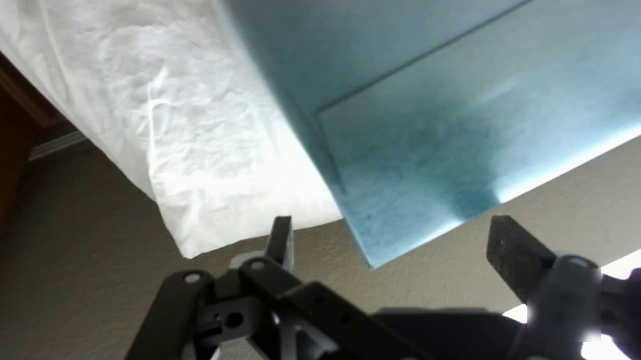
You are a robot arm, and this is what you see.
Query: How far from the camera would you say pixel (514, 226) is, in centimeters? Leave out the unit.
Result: 14.1
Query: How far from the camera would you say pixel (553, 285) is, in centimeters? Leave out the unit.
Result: 9.6
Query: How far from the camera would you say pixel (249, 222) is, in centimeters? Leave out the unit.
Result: 31.0
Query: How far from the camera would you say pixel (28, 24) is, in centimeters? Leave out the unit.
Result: 18.5
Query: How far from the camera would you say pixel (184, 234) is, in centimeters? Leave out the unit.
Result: 29.5
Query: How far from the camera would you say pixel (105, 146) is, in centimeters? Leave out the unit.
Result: 24.1
